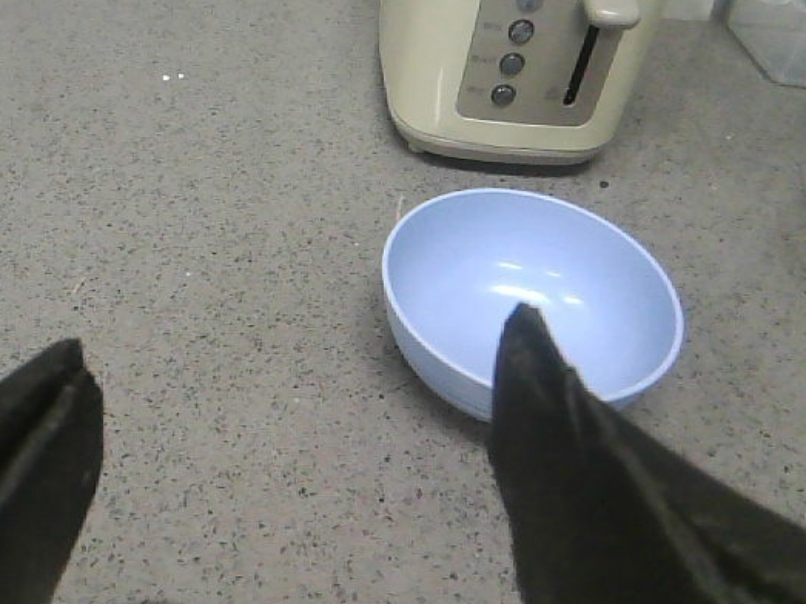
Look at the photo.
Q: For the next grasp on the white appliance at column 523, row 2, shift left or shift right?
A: right
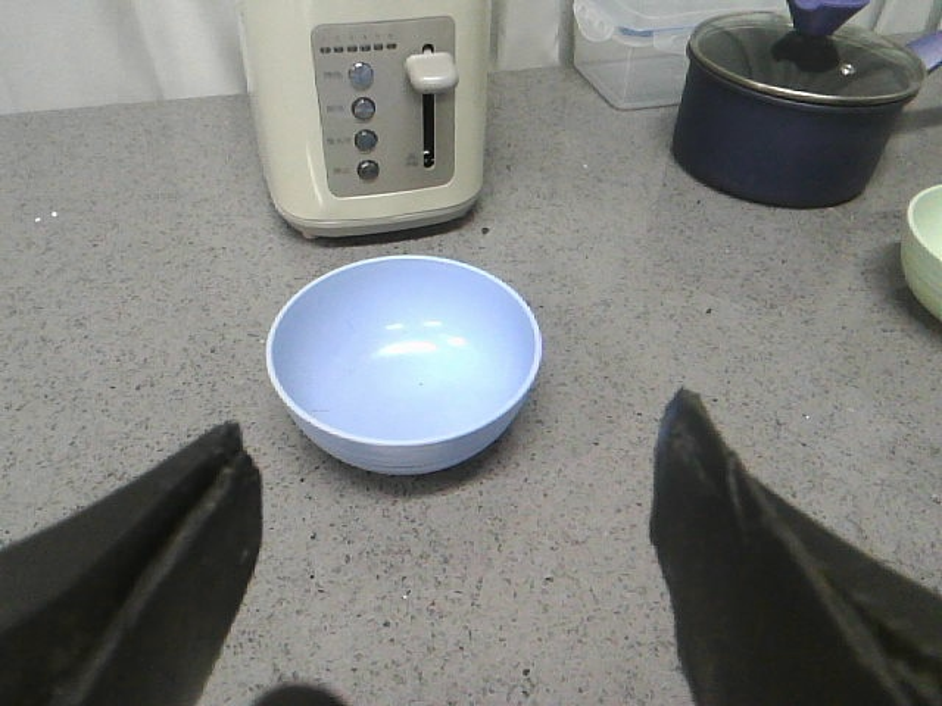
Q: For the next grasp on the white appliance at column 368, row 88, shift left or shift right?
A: left
